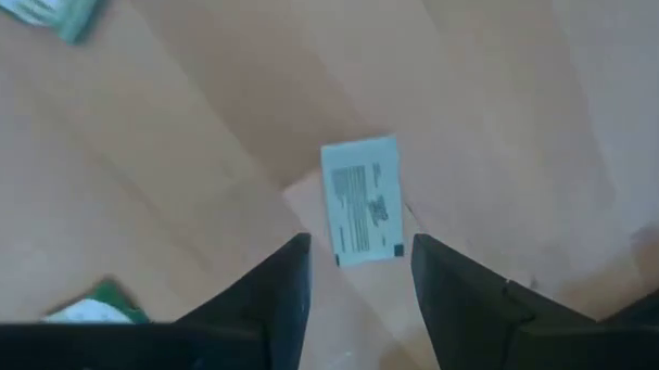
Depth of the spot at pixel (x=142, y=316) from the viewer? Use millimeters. ~191 mm.
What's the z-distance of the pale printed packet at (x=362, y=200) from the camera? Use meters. ~0.186 m.
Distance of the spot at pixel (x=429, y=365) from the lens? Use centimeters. ~21.8 cm.
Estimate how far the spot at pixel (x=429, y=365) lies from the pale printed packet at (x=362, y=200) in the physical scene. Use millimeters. ~118 mm.
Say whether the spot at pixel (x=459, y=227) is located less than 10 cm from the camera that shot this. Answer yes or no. No.
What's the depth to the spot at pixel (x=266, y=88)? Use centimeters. ~16.7 cm.
